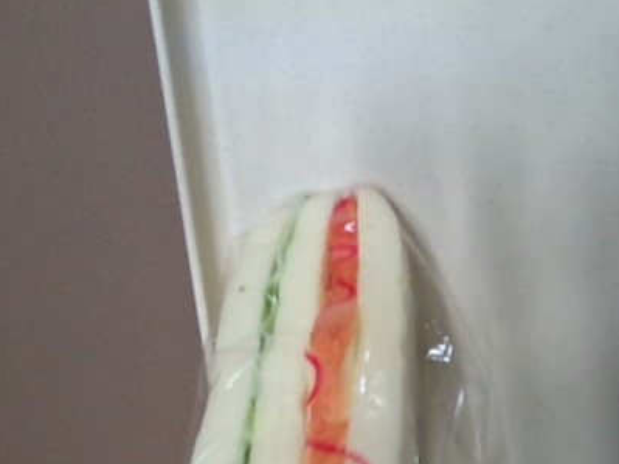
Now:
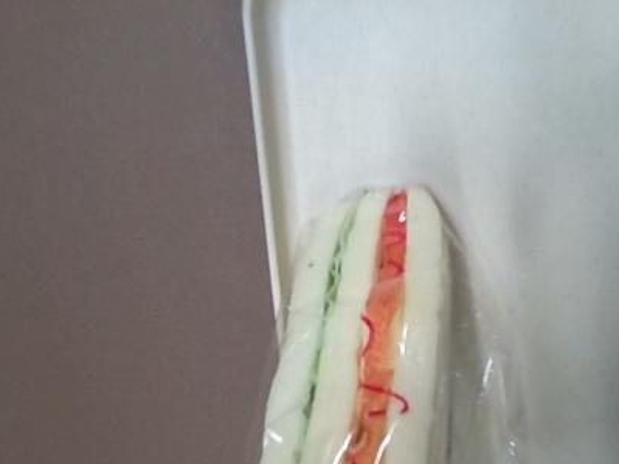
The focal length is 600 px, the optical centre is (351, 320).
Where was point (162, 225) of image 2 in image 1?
[71, 242]
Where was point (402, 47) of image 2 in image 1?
[344, 19]
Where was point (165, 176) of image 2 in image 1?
[72, 183]
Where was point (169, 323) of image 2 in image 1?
[86, 357]
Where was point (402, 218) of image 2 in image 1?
[352, 227]
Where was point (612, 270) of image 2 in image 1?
[606, 286]
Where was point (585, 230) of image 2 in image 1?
[573, 238]
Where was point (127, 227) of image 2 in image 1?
[32, 244]
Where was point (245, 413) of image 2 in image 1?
[179, 461]
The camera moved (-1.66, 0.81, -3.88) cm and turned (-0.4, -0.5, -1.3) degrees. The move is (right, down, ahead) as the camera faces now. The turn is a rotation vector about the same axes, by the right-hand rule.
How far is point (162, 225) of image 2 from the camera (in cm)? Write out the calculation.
In image 1: (71, 242)
Lens distortion: small
Without the rotation = (71, 242) rotated by (0.4, 0.5, 1.3) degrees = (79, 232)
Disparity in x = 79 - 162 = -83 px
Pixels from centre = 79 - 351 = -272 px
Depth = (focal length * move right - pixels from centre * move ahead) / disparity = (600 * (-1.66) - (-272) * (-3.88)) / (-83) = (-996 - 1055.36) / (-83) = -2051.36 / (-83) = 24.7 cm
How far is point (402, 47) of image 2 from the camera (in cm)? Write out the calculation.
In image 1: (344, 19)
Lens distortion: small
Without the rotation = (344, 19) rotated by (0.4, 0.5, 1.3) degrees = (356, 14)
Disparity in x = 356 - 402 = -46 px
Pixels from centre = 356 - 351 = 5 px
Depth = (focal length * move right - pixels from centre * move ahead) / disparity = (600 * (-1.66) - 5 * (-3.88)) / (-46) = (-996 - (-19.4)) / (-46) = -976.6 / (-46) = 21.2 cm
